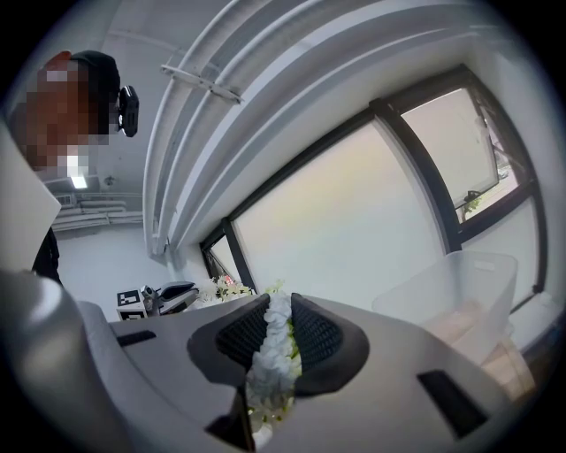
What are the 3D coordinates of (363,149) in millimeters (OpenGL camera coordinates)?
(494, 472, -673)

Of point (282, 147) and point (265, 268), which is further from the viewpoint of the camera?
point (265, 268)

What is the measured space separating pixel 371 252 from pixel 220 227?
59.50 inches

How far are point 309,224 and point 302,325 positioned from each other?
34.93 inches

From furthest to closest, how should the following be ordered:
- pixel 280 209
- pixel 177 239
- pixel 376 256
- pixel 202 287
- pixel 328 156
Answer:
pixel 177 239
pixel 280 209
pixel 328 156
pixel 376 256
pixel 202 287

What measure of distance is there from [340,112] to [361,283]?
3.421 ft

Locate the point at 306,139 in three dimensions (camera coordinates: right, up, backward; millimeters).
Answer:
(151, 540, -725)

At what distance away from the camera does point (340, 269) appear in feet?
2.78

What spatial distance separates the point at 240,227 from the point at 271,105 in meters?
1.14

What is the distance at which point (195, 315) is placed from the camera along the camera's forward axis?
67 mm

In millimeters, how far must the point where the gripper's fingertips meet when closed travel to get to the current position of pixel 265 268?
1214

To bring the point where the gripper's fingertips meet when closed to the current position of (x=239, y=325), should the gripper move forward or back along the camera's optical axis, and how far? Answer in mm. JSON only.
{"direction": "back", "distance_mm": 40}

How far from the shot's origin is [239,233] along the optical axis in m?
1.44

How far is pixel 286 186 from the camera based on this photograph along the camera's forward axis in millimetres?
1017

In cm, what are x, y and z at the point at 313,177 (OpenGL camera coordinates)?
(22.2, 35.0, -88.6)

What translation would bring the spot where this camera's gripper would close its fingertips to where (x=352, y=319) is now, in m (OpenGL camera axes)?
(0.048, 0.000, 0.044)

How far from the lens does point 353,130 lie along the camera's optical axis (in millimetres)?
667

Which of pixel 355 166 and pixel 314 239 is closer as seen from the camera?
pixel 355 166

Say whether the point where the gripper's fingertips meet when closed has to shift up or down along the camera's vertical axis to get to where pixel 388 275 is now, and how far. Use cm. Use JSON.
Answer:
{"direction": "down", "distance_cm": 24.0}

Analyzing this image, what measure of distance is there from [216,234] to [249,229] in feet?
1.93

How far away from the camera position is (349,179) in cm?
74.9

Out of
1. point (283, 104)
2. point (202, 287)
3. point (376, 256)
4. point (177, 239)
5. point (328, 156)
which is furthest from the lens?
point (177, 239)

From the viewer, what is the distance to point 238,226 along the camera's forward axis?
4.715 ft

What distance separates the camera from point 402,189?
0.58 m

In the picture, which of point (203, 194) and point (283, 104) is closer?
point (283, 104)

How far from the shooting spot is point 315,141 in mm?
762

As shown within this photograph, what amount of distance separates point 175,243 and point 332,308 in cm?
273.3
